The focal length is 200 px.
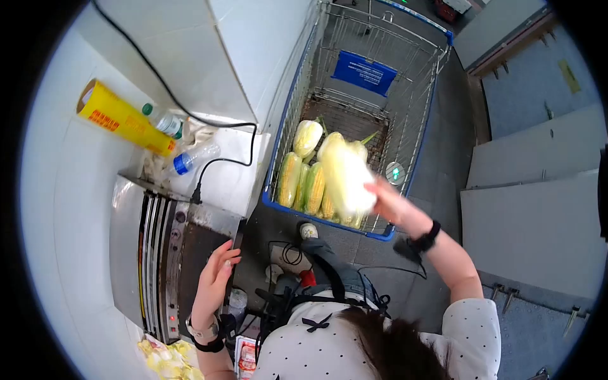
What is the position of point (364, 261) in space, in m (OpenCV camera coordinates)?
(0.334, 0.484, 1.322)

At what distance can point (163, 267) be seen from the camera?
0.35 metres

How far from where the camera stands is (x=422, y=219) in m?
0.33

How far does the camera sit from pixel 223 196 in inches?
21.32

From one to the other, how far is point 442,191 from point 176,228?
1.85m

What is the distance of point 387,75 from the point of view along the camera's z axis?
0.71 metres

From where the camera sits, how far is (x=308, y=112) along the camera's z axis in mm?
920

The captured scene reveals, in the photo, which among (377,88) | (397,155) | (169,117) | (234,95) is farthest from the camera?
(377,88)

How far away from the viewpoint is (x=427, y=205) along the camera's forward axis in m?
1.50

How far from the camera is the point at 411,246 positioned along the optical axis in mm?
359

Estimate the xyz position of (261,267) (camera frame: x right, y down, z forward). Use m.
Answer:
(-0.408, 0.525, 1.289)

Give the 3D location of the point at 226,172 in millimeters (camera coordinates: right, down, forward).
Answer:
(-280, -65, 543)

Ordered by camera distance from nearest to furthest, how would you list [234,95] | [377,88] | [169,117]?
[169,117] < [234,95] < [377,88]

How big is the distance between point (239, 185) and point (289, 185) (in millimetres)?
172

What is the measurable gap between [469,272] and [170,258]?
701mm

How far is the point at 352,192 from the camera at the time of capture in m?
0.35

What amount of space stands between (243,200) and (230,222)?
0.10 m

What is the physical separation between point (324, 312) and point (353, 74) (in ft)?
2.94

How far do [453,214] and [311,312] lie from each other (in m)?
1.64

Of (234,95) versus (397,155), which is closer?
(234,95)

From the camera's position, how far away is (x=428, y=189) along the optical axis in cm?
153.1
